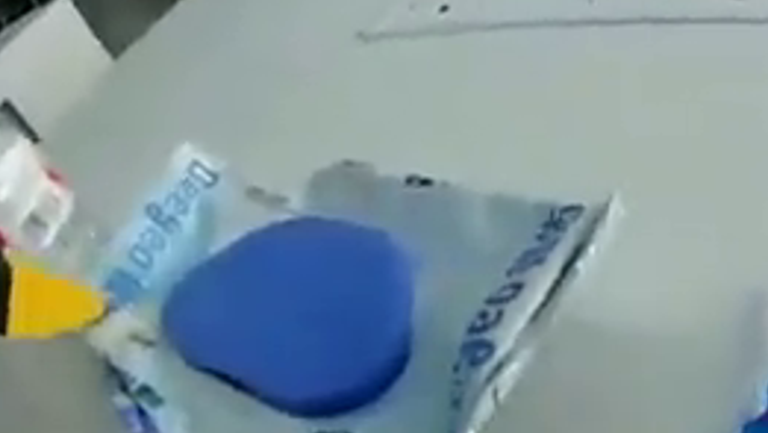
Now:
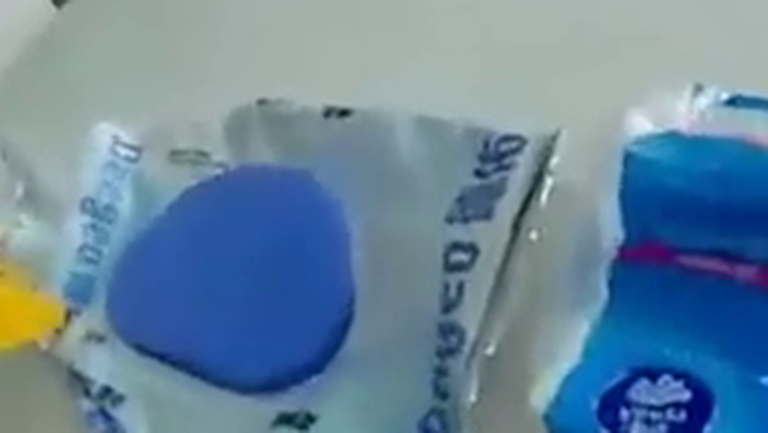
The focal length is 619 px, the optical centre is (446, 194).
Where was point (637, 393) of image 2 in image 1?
out of view
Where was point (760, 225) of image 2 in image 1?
out of view
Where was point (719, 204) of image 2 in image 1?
out of view
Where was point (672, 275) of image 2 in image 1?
out of view
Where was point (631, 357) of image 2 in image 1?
out of view
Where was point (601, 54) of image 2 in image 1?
[715, 210]
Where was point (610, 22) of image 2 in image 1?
[721, 177]
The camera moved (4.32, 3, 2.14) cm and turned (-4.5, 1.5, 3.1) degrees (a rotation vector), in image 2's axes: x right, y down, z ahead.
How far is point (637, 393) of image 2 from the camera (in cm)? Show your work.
Match in image 1: out of view, so can't triangulate
Depth ~ 11.2 cm
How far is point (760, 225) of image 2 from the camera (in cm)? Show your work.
Match in image 1: out of view, so can't triangulate
Depth ~ 10.5 cm
